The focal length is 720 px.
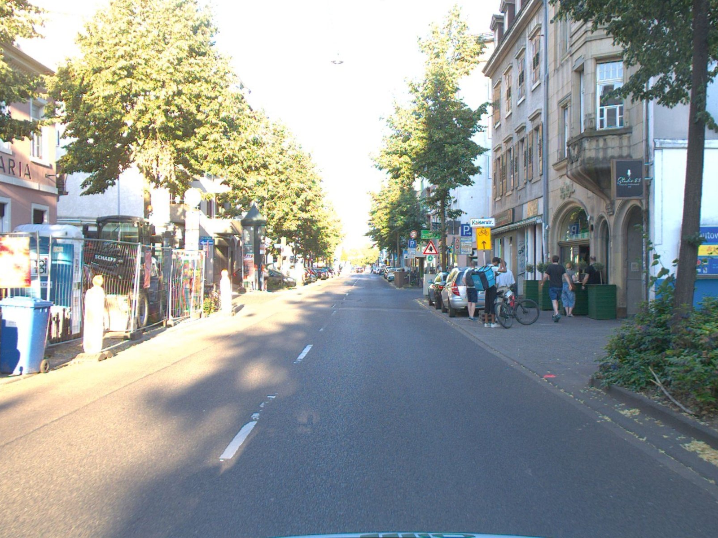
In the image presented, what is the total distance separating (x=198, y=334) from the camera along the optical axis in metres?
17.6

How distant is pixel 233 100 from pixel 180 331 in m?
8.76

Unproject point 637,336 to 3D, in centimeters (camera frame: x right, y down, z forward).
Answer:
(352, 81, 905)

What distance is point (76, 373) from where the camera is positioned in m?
11.0

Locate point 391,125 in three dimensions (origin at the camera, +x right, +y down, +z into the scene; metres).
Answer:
(1.52, -6.39, 33.75)

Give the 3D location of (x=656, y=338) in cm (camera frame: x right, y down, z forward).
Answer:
(363, 81, 876)

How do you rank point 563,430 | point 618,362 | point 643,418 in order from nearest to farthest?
1. point 563,430
2. point 643,418
3. point 618,362

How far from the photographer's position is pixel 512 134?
3521 cm

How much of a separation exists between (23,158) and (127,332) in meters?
13.2

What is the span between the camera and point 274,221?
170 feet

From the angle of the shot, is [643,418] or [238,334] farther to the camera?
[238,334]

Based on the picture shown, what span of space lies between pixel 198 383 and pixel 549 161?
21.6 metres

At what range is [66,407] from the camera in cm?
823

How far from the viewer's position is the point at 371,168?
34024mm

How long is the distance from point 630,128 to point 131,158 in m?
15.3

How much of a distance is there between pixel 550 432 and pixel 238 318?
1758cm

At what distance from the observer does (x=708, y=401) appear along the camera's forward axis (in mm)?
6857

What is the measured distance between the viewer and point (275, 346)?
1448cm

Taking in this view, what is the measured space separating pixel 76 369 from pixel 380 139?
23.7 meters

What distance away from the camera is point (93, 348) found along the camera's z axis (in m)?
12.7

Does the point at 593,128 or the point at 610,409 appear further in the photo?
the point at 593,128

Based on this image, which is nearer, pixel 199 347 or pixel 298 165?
pixel 199 347

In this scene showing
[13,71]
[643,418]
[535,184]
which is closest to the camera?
[643,418]
